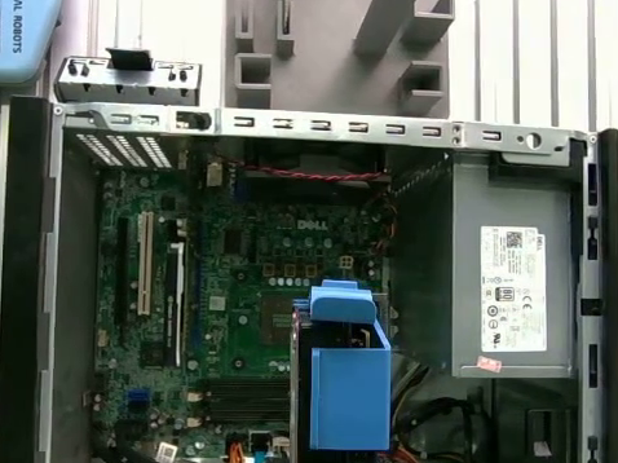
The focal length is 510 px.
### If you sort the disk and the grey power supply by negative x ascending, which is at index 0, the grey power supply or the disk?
the grey power supply

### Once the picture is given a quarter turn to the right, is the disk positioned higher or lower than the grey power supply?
higher

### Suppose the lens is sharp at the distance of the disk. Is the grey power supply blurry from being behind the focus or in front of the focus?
behind the focus

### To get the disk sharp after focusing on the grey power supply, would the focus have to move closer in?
yes

